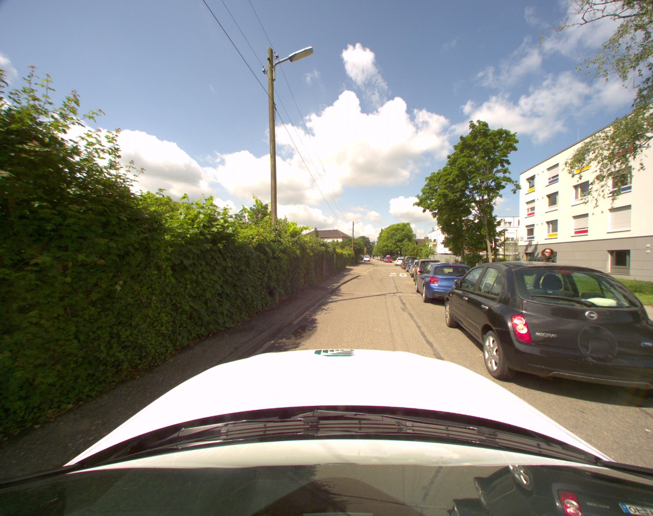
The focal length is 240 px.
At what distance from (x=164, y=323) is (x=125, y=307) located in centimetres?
62

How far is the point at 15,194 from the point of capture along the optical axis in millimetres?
2032

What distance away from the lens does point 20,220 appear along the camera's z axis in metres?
2.20

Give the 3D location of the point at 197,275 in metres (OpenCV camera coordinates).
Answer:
(-2.25, 0.32, 4.13)

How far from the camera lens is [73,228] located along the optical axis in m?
2.38

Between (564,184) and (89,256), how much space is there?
3365cm

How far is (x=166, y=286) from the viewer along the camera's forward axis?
3538mm

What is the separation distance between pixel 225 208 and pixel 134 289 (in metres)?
2.34

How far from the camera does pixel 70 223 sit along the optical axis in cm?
238

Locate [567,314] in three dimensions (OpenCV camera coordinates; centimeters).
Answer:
(261, 64, 270)

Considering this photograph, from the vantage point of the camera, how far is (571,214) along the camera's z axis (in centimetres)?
2291

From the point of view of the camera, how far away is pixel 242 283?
5.43m

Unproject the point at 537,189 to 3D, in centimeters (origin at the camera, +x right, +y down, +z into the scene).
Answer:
(2329, -744, 2749)

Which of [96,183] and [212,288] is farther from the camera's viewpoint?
[212,288]

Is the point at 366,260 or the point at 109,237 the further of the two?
the point at 366,260

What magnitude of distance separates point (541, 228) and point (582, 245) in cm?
561

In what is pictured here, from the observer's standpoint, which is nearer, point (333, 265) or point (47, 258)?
point (47, 258)

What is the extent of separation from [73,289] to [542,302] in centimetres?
507

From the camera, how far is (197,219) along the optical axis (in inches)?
168

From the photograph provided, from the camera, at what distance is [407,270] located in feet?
89.2

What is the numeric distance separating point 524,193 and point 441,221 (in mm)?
11790

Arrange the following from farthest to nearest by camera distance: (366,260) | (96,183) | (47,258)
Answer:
(366,260)
(96,183)
(47,258)

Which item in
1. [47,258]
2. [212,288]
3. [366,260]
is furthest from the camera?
[366,260]
